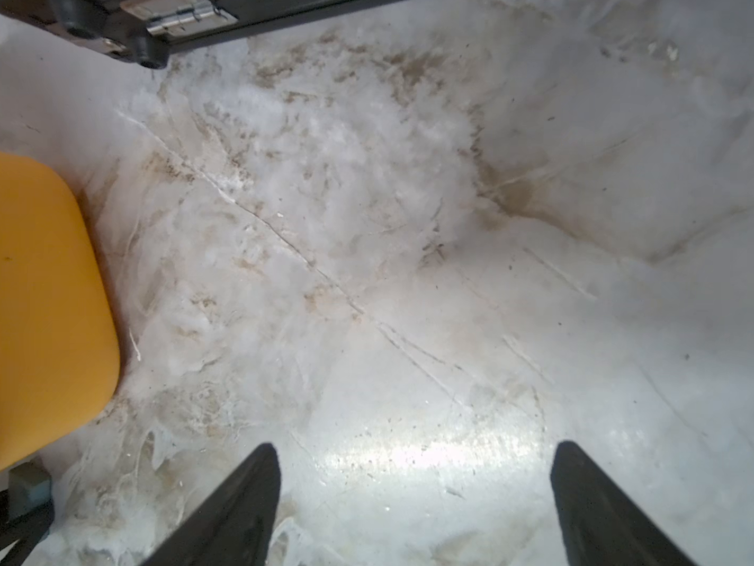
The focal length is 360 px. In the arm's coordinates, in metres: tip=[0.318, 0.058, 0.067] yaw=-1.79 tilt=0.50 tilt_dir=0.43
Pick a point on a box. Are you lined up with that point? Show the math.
Box: at (16, 273)
Where the gripper would land: (461, 382)
Gap right in the picture ≈ -0.194 m
Gap up in the picture ≈ 0.038 m
Picture right, in the arm's axes = (cos(yaw), sin(yaw)) = (cos(-1.79), sin(-1.79)) = (-0.217, -0.976)
Picture up, in the arm's axes = (-sin(yaw), cos(yaw)) = (0.976, -0.217)
Move = gap right × picture right + gap up × picture up = -0.194 × (-0.217, -0.976) + 0.038 × (0.976, -0.217) = (0.079, 0.181) m
New position = tip + move = (0.318, 0.058) + (0.079, 0.181) = (0.397, 0.239) m
Distance to move = √(0.079² + 0.181²) = 0.197 m
Lined up (within 0.02 m)? 0.197 ≥ 0.02, so no
